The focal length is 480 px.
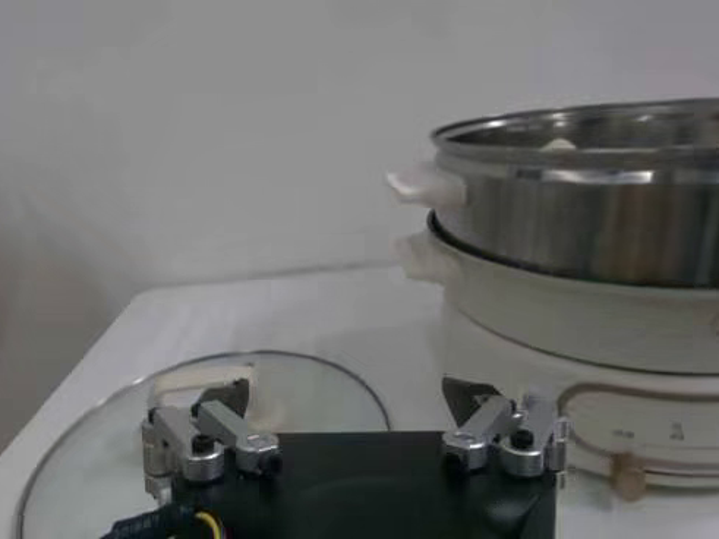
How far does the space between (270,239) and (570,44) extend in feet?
1.601

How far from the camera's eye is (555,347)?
1.026 ft

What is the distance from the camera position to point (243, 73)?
631mm

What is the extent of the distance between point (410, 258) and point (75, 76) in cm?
53.5

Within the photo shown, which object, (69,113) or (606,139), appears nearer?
(606,139)

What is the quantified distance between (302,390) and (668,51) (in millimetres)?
658

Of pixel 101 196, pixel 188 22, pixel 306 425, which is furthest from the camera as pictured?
pixel 101 196

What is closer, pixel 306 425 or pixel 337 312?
pixel 306 425

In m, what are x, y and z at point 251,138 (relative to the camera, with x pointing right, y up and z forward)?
(-0.152, 0.182, 0.662)

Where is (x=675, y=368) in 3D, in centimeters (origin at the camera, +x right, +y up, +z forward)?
(17.9, -5.6, 28.5)

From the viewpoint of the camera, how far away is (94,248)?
69.4 centimetres

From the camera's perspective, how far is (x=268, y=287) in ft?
2.291

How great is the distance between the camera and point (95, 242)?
0.691m

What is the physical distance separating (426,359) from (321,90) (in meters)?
0.386

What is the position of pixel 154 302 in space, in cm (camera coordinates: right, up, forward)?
(-29.6, -4.7, 66.9)

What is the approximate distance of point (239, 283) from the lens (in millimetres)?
717

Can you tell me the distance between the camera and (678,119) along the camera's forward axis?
46.3cm

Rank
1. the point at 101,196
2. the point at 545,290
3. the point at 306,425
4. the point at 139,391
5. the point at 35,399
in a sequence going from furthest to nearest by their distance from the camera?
1. the point at 35,399
2. the point at 101,196
3. the point at 139,391
4. the point at 306,425
5. the point at 545,290

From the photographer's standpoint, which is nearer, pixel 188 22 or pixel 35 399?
pixel 188 22

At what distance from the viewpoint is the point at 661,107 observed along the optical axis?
47.0cm

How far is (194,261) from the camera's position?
28.25 inches

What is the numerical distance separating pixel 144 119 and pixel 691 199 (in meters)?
0.626

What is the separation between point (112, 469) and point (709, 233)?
42.2 cm
